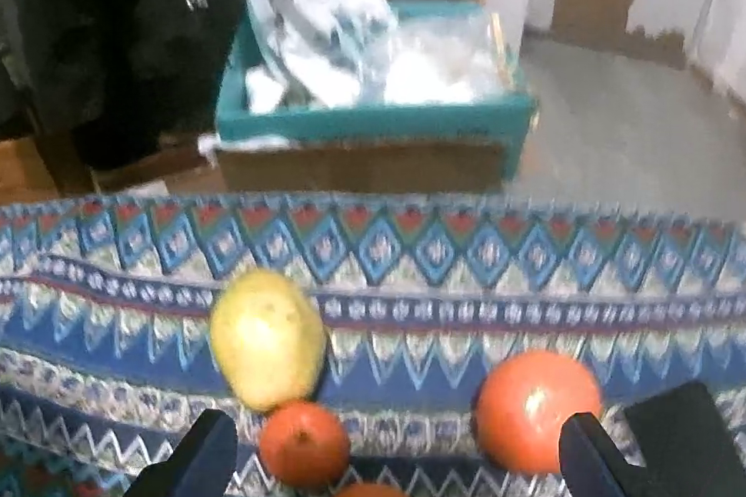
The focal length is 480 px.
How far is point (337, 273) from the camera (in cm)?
31.1
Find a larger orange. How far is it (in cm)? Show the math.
Location: (527, 398)
Endpoints: (495, 461), (571, 357)
Apparent span = √((571 - 495)² + (461 - 357)²) = 129 px
Physical span ≈ 6.6 cm
Depth = focal length · physical span / apparent span = 480 · 6.6 / 129 = 24.6 cm
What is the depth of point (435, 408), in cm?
27.3
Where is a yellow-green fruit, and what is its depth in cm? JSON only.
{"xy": [267, 335], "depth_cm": 22.8}
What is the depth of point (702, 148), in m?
1.111
